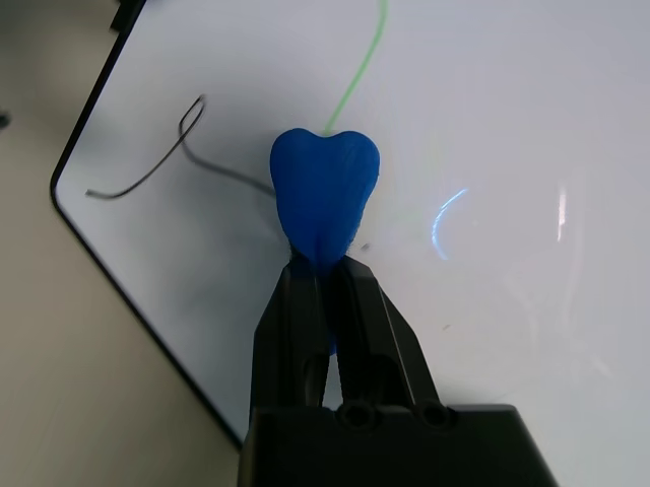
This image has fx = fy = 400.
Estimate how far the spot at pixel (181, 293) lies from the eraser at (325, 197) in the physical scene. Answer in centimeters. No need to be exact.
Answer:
11 cm
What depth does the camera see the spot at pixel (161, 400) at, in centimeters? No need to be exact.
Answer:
19 cm
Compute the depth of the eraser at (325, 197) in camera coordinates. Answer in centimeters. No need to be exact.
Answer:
12 cm
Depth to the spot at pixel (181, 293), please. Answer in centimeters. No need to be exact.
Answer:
19 cm
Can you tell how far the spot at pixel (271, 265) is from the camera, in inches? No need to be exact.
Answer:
7 in
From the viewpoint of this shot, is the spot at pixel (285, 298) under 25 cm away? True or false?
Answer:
True
